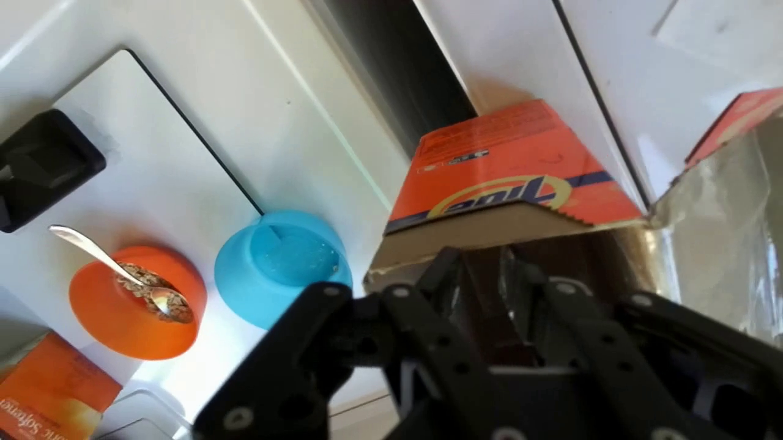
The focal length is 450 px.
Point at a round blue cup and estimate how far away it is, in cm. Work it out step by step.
Location: (284, 254)
Edges: (221, 295), (337, 235)
Span in the image = √((337 − 221)² + (295 − 235)²) = 131 px
Real span ≈ 11.8 cm
Distance from the camera = focal length × real span / span in the image = 450 × 11.8 / 131 = 40.5 cm
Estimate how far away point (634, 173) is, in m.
0.373
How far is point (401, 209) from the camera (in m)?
0.214
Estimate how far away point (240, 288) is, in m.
0.417
